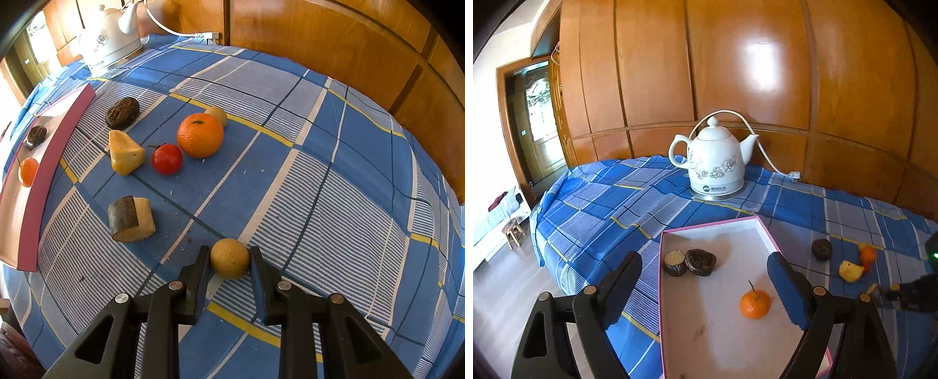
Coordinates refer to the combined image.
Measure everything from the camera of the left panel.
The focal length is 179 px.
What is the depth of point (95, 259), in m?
0.114
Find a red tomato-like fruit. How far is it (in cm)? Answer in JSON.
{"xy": [166, 158], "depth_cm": 13.3}
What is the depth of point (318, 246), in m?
0.124
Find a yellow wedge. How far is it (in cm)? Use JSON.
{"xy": [125, 153], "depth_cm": 12.1}
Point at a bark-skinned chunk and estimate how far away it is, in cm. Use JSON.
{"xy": [131, 220], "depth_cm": 10.1}
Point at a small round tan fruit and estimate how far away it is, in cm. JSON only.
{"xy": [229, 257], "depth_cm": 10.4}
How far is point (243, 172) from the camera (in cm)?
14.9
